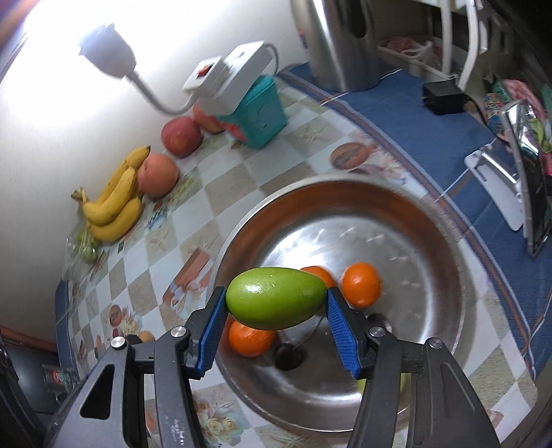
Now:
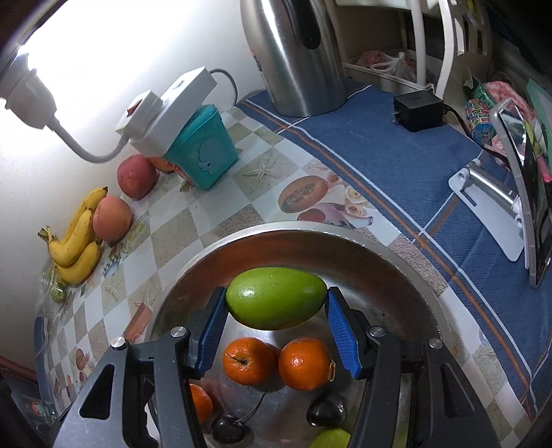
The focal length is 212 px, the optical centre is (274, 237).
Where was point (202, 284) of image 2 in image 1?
[269, 223]
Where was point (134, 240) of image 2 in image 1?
[183, 193]
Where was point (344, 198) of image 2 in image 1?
[383, 162]
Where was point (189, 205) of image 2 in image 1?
[243, 160]
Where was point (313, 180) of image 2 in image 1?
[357, 145]
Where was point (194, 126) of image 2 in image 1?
[255, 91]
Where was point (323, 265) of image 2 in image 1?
[370, 210]
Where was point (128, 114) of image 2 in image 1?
[199, 76]
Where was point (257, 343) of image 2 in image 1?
[322, 268]
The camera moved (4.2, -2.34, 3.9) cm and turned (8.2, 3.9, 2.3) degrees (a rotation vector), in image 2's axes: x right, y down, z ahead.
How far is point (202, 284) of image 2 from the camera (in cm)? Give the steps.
Same point in image 1: (269, 223)
Lens distortion: small
With the camera's turn undone = (269, 223) rotated by (-8.2, -3.9, -2.3) degrees = (255, 254)
Disparity in x = 255 - 202 = 53 px
Pixels from centre = 255 - 274 = -19 px
Depth = (focal length * move right - pixels from centre * move ahead) / disparity = (212 * 4.2 - (-19) * 3.9) / 53 = (890.4 - (-74.1)) / 53 = 964.5 / 53 = 18.2 cm
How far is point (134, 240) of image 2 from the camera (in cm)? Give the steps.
Same point in image 1: (183, 193)
Lens distortion: too large to triangulate
Estimated depth: about 26.4 cm
